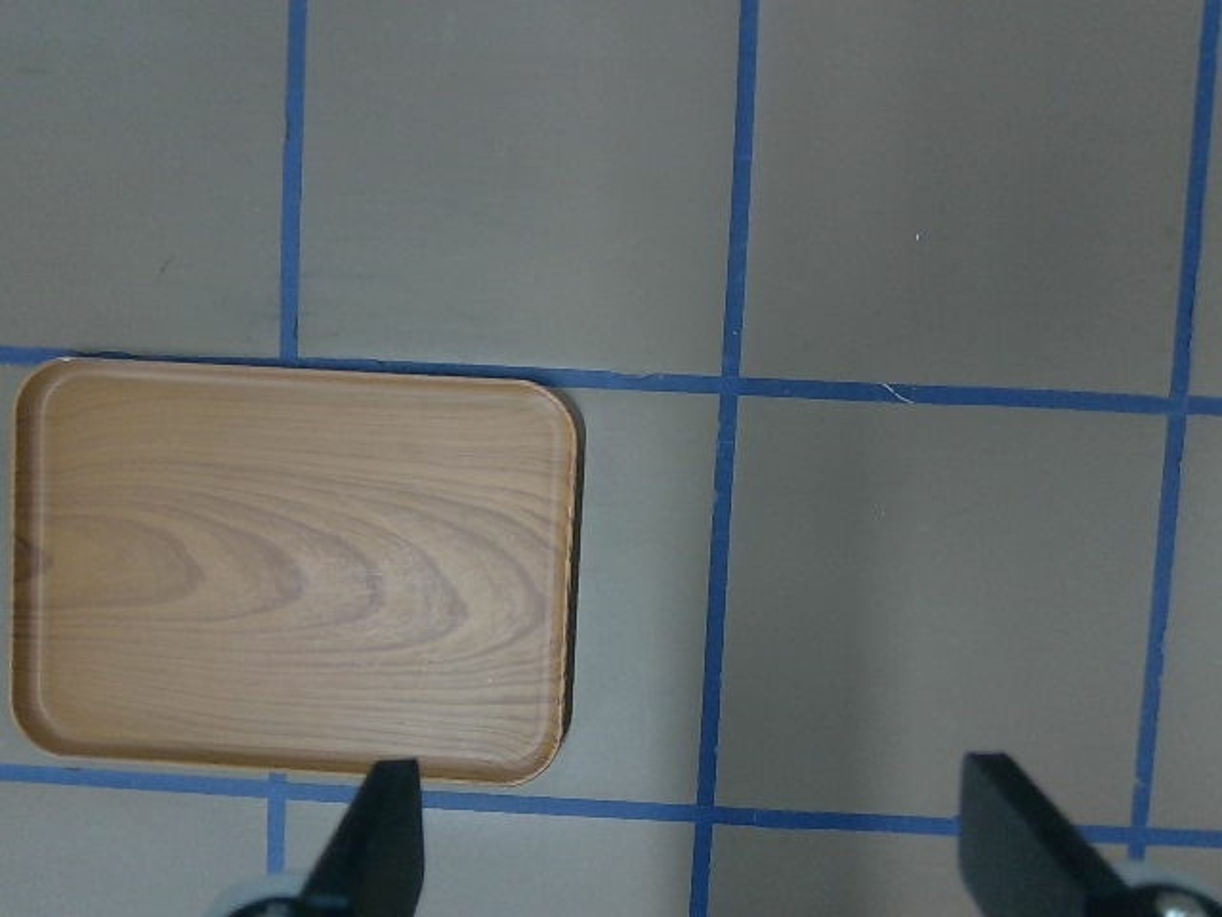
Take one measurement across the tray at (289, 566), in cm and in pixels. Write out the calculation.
Real size: about 22.5 cm
Edge pixels: (281, 767), (301, 372)
Apparent size = sqrt((301 - 281)^2 + (767 - 372)^2) = 396 px
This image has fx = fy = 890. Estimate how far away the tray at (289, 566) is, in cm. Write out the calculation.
Depth = focal length * real size / apparent size = 890 * 22.5 / 396 = 50.6 cm
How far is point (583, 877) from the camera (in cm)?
50.5
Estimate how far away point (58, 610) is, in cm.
50.1
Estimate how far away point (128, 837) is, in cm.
51.0
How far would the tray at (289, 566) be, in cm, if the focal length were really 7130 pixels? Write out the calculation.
Depth = focal length * real size / apparent size = 7130 * 22.5 / 396 = 405.1 cm
